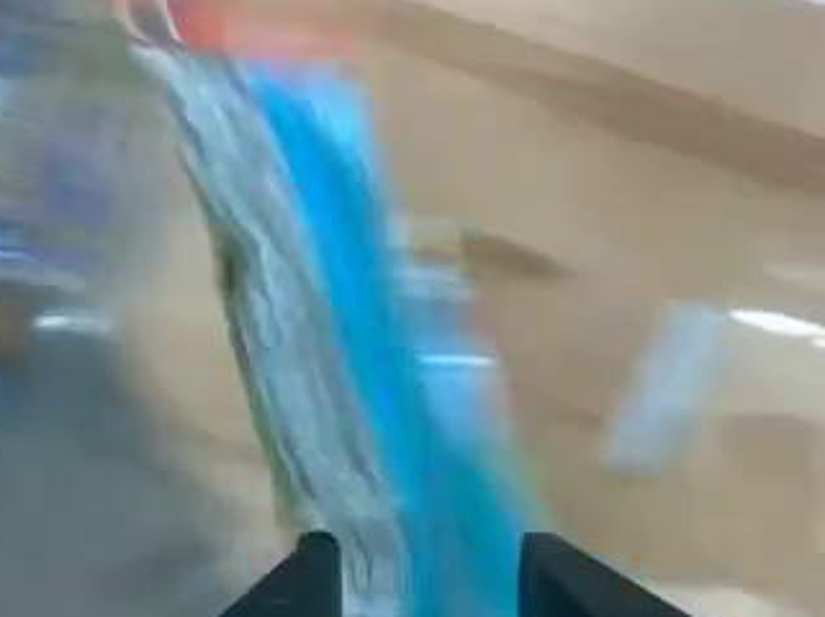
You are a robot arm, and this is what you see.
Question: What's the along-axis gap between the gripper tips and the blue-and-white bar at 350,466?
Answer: Roughly 8.9 cm.

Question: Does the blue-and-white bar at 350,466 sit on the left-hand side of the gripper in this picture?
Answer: yes

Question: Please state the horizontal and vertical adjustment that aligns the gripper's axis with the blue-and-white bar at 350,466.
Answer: 1.5 cm left and 2.2 cm down.

